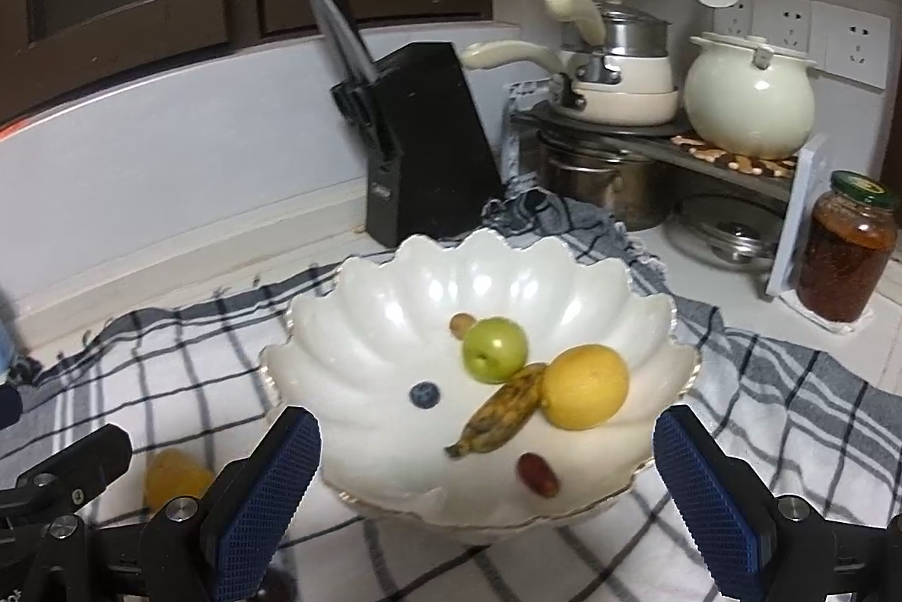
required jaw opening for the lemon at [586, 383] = 55 millimetres
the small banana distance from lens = 281 millimetres
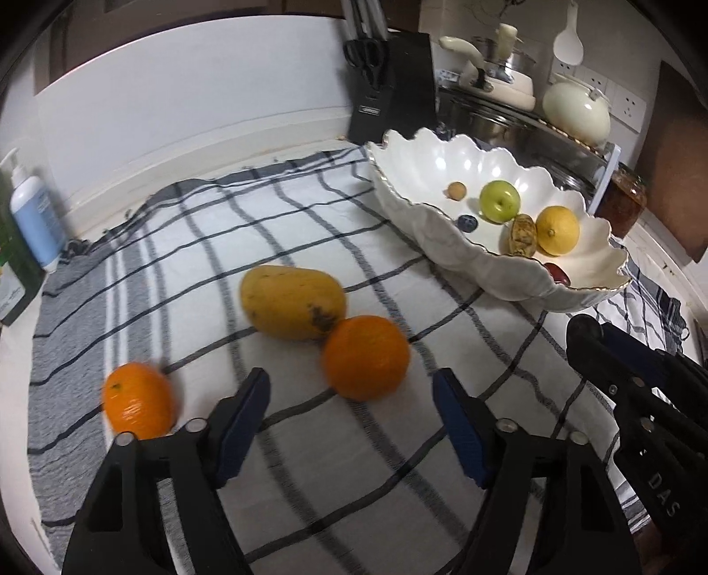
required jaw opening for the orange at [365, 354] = 45 millimetres
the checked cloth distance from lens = 113 millimetres
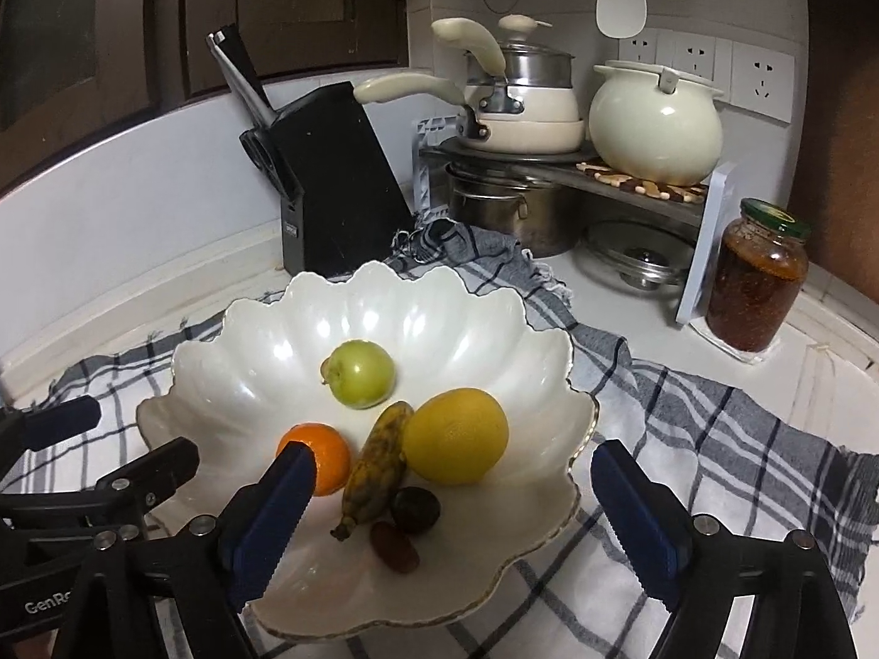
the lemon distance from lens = 198 millimetres
